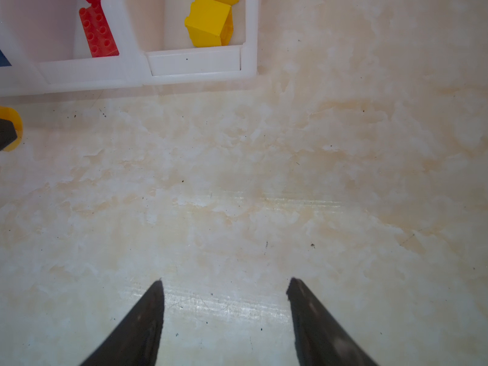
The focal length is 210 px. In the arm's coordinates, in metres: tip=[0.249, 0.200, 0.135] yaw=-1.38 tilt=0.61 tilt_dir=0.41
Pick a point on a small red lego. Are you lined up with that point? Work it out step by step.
Small red lego: at (98, 33)
Going straight down, the gripper lands at: (241, 240)
Gap right in the picture ≈ -0.160 m
Gap up in the picture ≈ 0.220 m
Picture right, in the arm's axes = (cos(yaw), sin(yaw)) = (cos(-1.38), sin(-1.38)) = (0.190, -0.982)
Picture up, in the arm's axes = (-sin(yaw), cos(yaw)) = (0.982, 0.190)
Move = gap right · picture right + gap up · picture up = -0.160 · (0.190, -0.982) + 0.220 · (0.982, 0.190) = (0.186, 0.199) m
Target = tip + move = (0.249, 0.200) + (0.186, 0.199) = (0.435, 0.399) m
Length of the move = √(0.186² + 0.199²) = 0.272 m
Lined up (within 0.02 m)? 0.272 ≥ 0.02, so no
